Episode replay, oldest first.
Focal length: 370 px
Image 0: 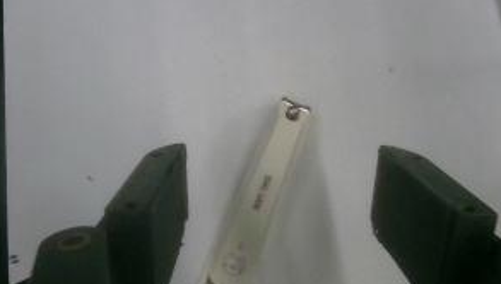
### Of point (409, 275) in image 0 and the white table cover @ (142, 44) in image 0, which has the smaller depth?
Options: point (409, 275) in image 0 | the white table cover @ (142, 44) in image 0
point (409, 275) in image 0

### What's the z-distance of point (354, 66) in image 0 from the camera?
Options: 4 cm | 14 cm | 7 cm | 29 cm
14 cm

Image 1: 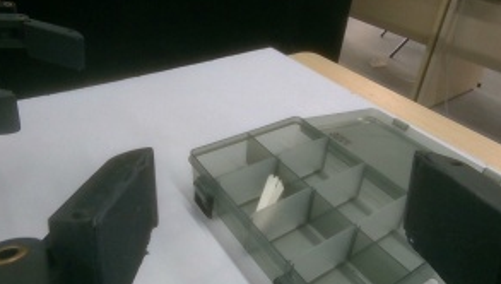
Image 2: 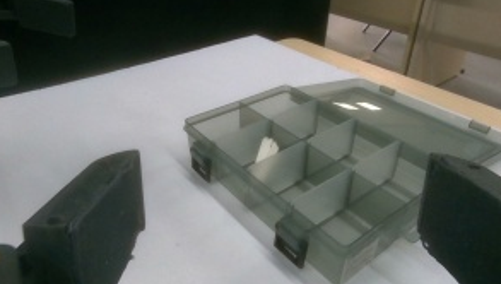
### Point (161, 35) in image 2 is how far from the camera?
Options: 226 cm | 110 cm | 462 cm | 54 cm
110 cm

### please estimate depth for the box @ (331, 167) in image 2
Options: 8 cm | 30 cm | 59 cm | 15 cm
30 cm

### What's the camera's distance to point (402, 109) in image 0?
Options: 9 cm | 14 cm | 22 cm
14 cm

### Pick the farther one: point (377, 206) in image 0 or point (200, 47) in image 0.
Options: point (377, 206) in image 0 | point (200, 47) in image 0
point (200, 47) in image 0

